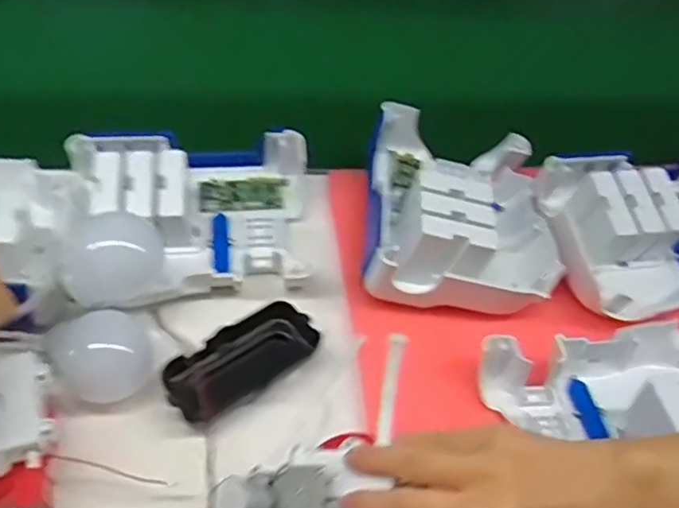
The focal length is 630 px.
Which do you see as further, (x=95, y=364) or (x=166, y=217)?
(x=166, y=217)

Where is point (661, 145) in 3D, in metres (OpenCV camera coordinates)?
(0.386, -0.130, 0.764)

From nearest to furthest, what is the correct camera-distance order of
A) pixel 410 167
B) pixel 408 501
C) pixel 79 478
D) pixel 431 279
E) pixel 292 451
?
1. pixel 408 501
2. pixel 292 451
3. pixel 79 478
4. pixel 431 279
5. pixel 410 167

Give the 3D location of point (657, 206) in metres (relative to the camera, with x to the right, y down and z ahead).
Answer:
(0.246, -0.036, 0.489)

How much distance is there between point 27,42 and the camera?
831 millimetres

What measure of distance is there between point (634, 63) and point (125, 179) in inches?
36.26

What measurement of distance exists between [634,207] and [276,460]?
13.16 inches

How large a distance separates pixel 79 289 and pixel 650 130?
66.1 cm

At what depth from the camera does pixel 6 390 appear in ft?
1.167

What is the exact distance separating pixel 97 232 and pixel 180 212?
0.065m

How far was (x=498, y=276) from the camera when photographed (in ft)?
1.666

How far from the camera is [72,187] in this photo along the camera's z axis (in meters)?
0.502

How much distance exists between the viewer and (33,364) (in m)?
0.370

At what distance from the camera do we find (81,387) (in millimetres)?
401

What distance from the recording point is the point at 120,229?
42.2 cm

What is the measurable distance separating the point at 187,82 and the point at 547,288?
0.585 meters

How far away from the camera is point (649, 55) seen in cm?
105.4

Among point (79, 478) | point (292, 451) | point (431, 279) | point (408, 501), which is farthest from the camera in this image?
point (431, 279)

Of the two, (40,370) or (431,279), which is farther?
(431,279)

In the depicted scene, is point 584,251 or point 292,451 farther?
point 584,251

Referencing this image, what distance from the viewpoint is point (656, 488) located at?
28.3cm

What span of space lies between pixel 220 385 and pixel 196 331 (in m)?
0.064

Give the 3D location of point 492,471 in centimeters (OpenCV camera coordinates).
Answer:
(6.9, 9.9, 28.1)
